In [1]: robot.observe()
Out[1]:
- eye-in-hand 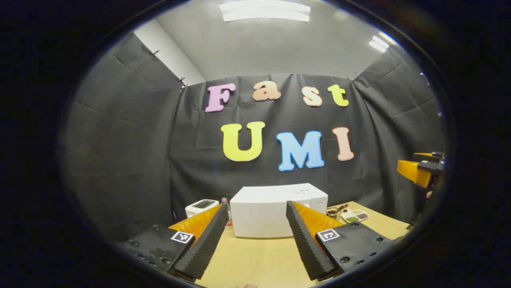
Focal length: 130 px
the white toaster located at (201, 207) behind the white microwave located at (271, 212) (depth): 4.7 inches
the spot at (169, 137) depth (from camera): 39.0 inches
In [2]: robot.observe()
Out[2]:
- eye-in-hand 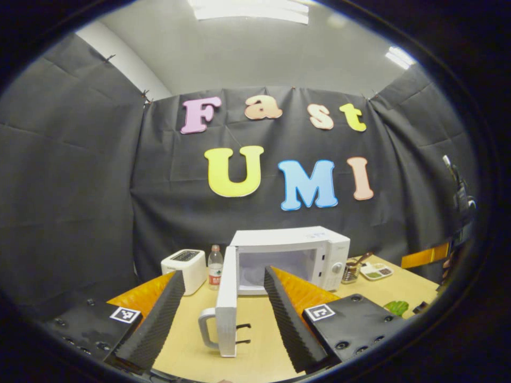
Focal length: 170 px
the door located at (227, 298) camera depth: 8.9 inches
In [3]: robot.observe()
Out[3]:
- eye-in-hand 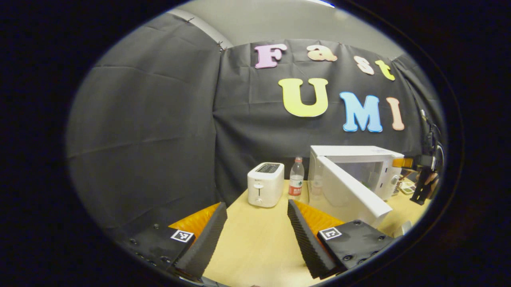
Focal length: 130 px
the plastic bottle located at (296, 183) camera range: 20.8 inches
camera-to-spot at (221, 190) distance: 39.0 inches
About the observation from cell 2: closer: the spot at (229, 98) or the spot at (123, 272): the spot at (123, 272)
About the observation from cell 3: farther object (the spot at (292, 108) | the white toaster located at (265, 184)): the spot at (292, 108)
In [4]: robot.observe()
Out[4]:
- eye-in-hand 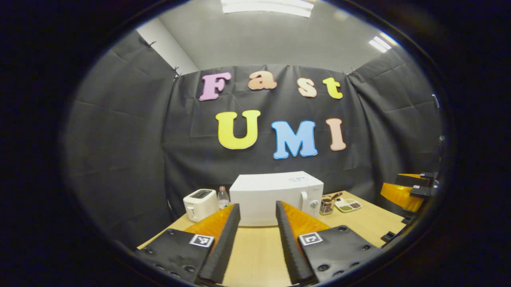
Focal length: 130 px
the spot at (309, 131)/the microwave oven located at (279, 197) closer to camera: the microwave oven located at (279, 197)
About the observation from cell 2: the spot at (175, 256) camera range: 24.2 inches
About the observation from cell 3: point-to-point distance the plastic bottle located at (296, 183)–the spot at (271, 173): 5.4 inches
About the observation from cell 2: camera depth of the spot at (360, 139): 42.5 inches
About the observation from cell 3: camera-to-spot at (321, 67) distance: 27.4 inches
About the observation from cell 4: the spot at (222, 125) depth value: 37.4 inches
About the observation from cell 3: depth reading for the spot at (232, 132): 34.7 inches
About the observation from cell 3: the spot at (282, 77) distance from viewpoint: 31.1 inches
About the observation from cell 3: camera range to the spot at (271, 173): 19.9 inches
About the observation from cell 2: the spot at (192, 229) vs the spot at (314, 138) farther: the spot at (314, 138)
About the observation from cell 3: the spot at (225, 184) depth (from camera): 38.4 inches
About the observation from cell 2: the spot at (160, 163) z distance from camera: 36.9 inches
